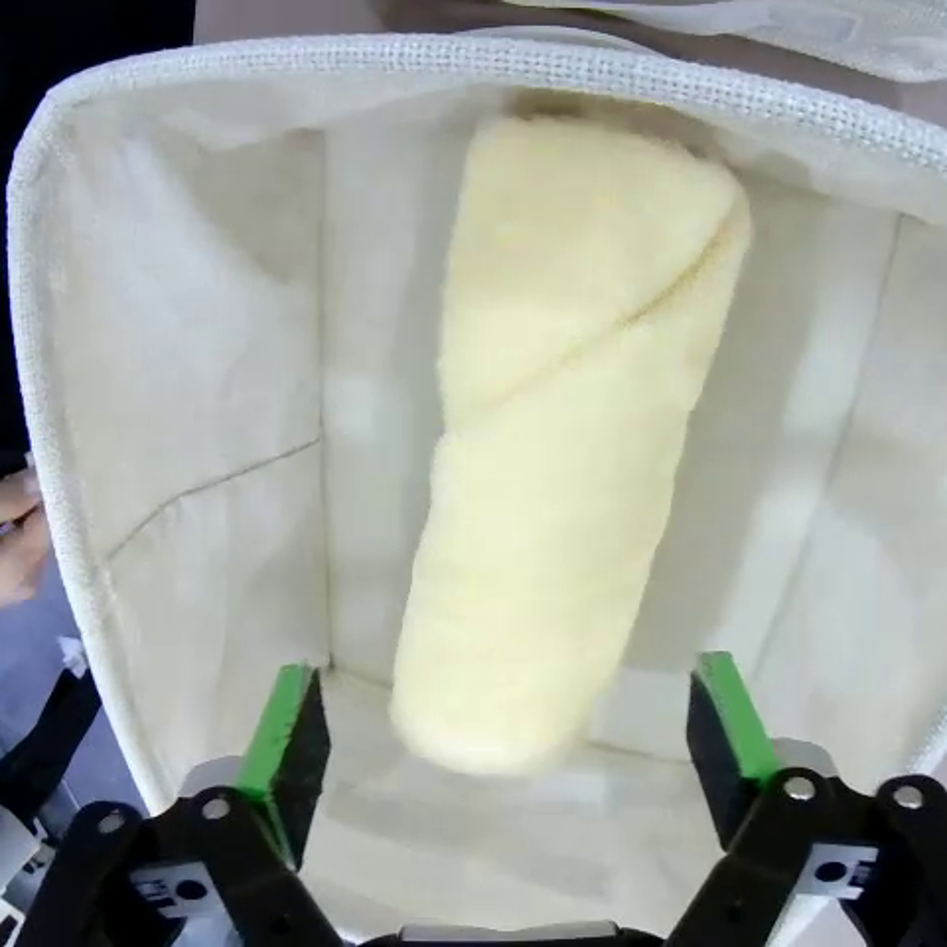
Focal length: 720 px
[INFO] the pale yellow towel near column 565, row 425 width estimate: 2.7 in
